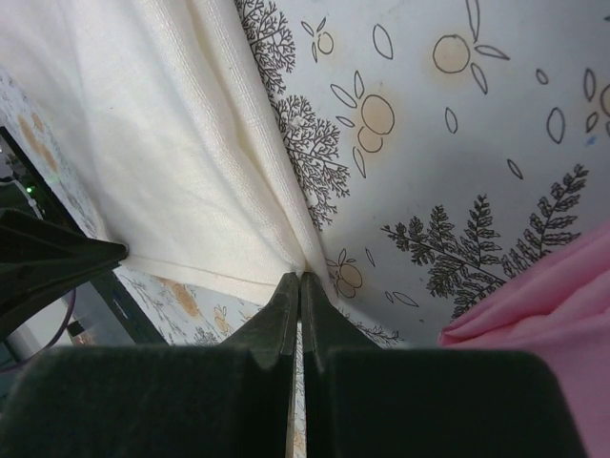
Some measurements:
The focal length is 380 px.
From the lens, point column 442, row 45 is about 8.3 cm away.
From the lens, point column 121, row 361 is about 3.4 cm away.
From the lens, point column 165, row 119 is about 17.2 cm away.
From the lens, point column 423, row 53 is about 8.6 cm away.
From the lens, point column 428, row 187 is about 10.1 cm away.
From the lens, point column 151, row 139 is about 19.0 cm away.
